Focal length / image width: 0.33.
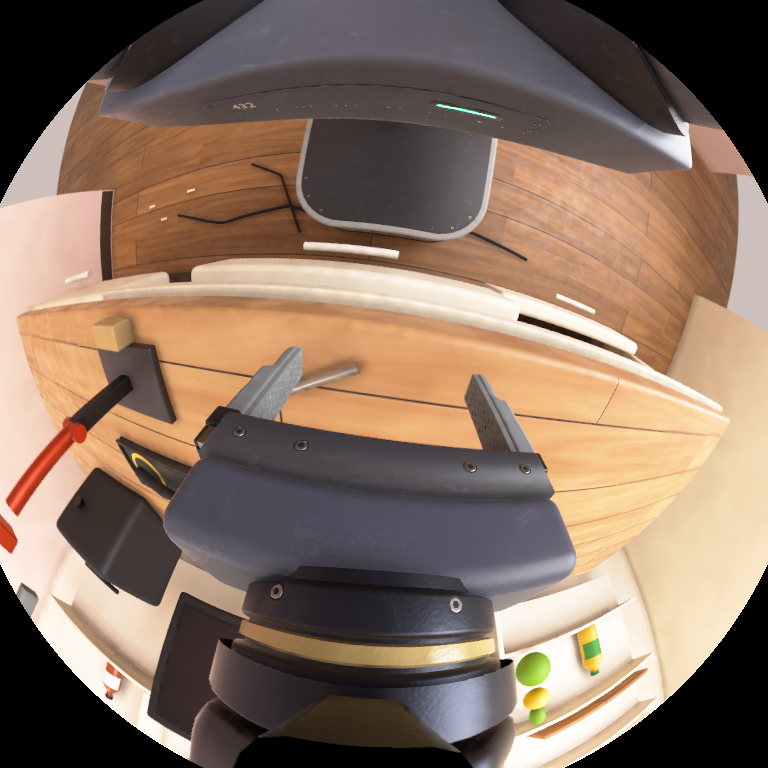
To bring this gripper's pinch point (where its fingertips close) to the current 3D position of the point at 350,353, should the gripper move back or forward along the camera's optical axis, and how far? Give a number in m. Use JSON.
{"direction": "forward", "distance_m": 0.025}

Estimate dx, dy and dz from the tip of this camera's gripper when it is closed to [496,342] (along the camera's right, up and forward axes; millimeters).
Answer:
(87, 26, 23)

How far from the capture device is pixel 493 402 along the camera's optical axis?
13.1cm

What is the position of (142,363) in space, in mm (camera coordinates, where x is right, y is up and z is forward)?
(-258, 22, 186)

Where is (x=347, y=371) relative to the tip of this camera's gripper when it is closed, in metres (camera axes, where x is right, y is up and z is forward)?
(-0.028, 0.002, 0.022)

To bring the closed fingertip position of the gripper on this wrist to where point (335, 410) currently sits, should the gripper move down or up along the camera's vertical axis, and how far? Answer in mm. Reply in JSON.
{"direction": "down", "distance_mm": 29}

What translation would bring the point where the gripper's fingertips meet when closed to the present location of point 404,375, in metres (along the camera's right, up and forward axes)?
(0.014, 0.000, 0.032)

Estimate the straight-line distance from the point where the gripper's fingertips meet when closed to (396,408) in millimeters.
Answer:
56

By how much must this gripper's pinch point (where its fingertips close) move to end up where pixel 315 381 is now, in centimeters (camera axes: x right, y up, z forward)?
(-5.4, -0.5, 2.7)

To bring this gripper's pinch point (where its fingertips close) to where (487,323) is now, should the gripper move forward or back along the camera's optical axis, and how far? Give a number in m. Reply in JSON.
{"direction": "forward", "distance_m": 0.057}

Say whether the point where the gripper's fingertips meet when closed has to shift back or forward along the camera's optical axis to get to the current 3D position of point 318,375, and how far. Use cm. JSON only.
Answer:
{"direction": "forward", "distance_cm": 2.7}

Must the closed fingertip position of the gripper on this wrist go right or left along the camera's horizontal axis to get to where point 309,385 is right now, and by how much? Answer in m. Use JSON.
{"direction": "left", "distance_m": 0.059}

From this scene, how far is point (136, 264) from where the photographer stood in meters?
0.744

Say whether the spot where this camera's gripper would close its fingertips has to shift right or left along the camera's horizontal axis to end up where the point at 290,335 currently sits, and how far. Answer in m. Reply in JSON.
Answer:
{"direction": "left", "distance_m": 0.072}

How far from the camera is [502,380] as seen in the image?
0.638 feet

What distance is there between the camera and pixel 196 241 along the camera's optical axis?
0.731m

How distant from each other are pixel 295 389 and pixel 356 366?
0.177ft

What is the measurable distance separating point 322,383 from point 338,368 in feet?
0.058

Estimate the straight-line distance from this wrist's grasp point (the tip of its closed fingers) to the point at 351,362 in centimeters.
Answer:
3.7
